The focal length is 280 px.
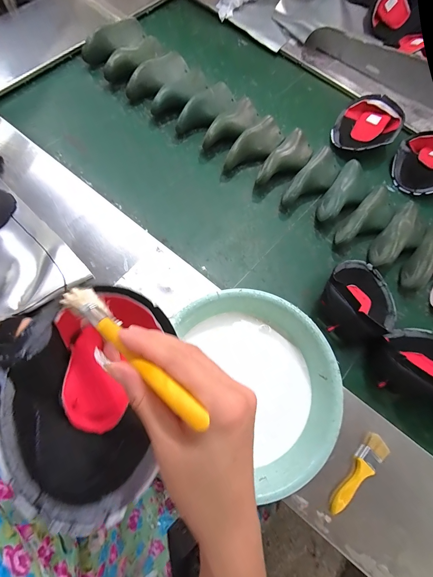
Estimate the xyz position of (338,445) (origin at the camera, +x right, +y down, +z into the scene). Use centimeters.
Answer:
(23.6, 30.3, 53.1)

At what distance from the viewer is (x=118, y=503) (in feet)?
0.697

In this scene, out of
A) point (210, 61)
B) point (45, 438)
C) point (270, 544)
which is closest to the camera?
point (45, 438)

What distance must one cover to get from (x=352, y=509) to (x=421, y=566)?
12.8cm

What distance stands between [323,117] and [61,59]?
30.62 inches

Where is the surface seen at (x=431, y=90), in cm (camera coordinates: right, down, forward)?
(65.5, -60.4, 83.9)

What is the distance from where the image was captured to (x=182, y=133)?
76.5 cm

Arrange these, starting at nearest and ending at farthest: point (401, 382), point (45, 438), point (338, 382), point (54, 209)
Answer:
point (45, 438)
point (338, 382)
point (401, 382)
point (54, 209)

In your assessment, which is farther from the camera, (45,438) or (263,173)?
(263,173)

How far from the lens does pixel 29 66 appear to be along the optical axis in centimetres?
75.7

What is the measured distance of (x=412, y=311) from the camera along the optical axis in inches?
25.94

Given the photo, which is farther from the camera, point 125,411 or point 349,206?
point 349,206

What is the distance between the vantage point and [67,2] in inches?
34.05

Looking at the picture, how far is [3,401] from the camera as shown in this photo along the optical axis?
19.5cm

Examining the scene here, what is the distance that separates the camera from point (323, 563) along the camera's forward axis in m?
1.007

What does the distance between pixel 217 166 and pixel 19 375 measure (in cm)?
68.3

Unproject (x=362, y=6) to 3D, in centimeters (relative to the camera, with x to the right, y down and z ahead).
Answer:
(51.9, -100.3, 97.7)

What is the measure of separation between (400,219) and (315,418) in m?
0.532

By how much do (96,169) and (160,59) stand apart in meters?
0.382

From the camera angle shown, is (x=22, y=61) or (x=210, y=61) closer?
(x=22, y=61)

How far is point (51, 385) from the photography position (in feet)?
0.800

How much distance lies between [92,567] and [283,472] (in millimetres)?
266

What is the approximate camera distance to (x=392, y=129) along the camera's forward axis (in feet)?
2.530
